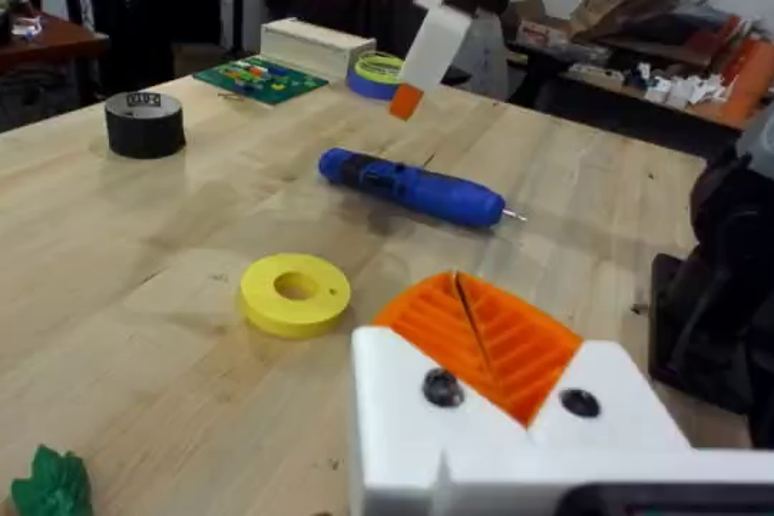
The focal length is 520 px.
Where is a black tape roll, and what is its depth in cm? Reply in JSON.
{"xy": [142, 113], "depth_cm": 58.9}
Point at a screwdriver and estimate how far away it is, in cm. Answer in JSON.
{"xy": [455, 199], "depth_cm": 54.1}
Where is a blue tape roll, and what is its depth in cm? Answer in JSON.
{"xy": [376, 91], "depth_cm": 86.3}
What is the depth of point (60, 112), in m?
2.819
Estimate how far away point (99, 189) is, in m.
0.533
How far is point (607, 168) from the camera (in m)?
0.750
